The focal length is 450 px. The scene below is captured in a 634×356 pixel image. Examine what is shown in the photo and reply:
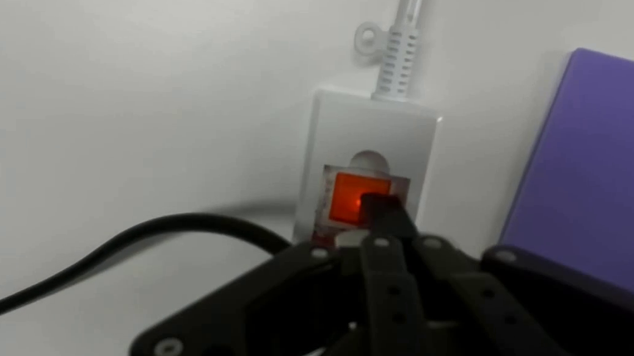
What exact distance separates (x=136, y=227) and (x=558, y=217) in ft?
0.648

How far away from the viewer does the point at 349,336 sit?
0.311 ft

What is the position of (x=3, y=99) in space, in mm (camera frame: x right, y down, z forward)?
(-145, -36, 203)

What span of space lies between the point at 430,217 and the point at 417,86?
0.201 ft

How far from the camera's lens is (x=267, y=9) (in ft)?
0.630

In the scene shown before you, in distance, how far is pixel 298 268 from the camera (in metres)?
0.112

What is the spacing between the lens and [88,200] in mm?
213

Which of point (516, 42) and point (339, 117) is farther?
point (516, 42)

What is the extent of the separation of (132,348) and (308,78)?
0.141 m

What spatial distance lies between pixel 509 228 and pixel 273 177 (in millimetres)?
112

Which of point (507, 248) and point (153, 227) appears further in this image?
point (153, 227)

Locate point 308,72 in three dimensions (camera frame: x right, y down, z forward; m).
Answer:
(-0.004, -0.047, 0.198)

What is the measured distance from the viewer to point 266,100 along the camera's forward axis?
0.201 meters

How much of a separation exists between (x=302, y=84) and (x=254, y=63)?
0.076ft

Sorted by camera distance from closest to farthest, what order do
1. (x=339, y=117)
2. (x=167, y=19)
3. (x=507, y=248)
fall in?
(x=507, y=248) < (x=339, y=117) < (x=167, y=19)

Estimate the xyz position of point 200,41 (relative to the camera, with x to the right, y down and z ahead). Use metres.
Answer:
(-0.051, -0.060, 0.196)

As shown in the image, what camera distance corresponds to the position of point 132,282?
223 millimetres

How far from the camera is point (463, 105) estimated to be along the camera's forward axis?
0.657ft

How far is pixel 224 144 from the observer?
0.675ft

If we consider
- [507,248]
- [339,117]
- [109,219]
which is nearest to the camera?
[507,248]

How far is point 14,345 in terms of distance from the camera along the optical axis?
232 millimetres

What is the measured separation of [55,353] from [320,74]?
0.656ft
